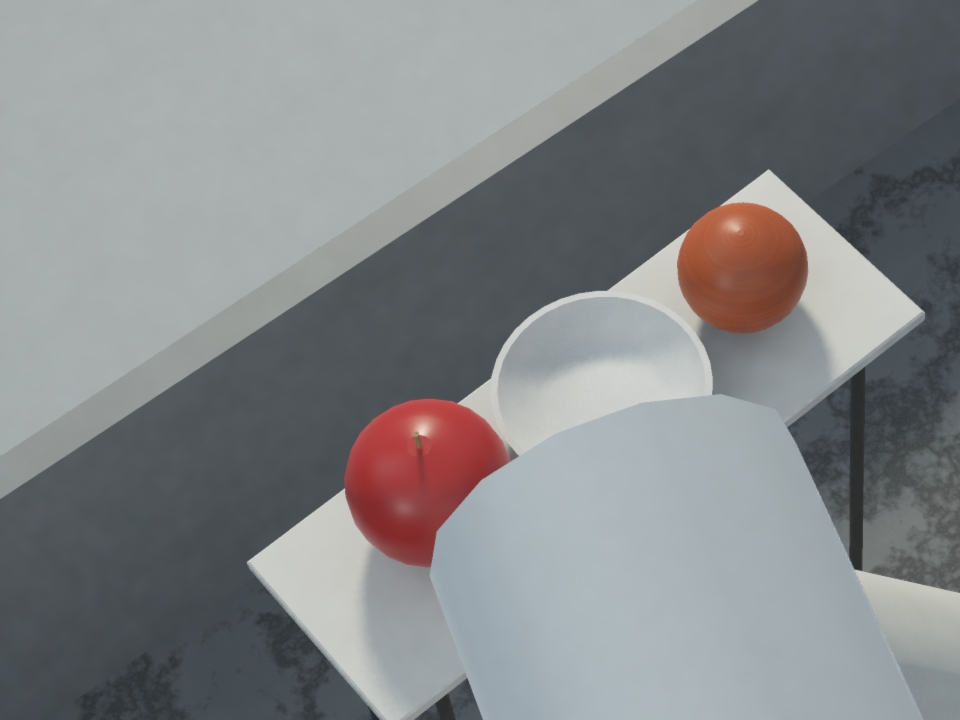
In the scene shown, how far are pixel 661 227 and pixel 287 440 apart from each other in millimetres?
243

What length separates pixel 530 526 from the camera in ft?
2.381

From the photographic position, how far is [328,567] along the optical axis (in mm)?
1224

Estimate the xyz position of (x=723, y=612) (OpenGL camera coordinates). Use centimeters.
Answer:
(5.9, -6.2, -70.0)

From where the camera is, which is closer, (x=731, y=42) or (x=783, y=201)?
(x=783, y=201)

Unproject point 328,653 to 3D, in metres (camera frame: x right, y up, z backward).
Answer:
(-0.064, -0.123, -1.204)

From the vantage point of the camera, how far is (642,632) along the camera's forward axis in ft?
2.297

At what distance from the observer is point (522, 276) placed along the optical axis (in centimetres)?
151.2

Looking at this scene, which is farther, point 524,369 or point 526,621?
point 524,369

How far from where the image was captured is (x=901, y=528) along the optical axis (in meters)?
1.541

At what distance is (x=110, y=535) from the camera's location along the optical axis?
56.86 inches

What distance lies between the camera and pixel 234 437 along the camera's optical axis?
1.450m

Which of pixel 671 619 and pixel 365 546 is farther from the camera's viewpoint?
pixel 365 546

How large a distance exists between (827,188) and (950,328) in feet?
0.381

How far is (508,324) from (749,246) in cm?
34.0

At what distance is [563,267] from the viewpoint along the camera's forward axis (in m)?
1.532

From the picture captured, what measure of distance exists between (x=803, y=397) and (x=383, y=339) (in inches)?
11.80
